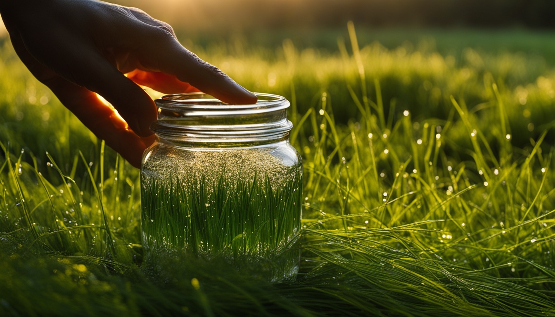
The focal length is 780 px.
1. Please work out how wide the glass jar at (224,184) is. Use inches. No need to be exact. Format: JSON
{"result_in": 4}
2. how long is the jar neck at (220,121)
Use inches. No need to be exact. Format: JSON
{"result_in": 3}
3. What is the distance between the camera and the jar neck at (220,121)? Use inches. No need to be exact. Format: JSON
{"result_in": 18}
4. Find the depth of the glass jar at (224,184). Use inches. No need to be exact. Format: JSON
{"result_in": 18}
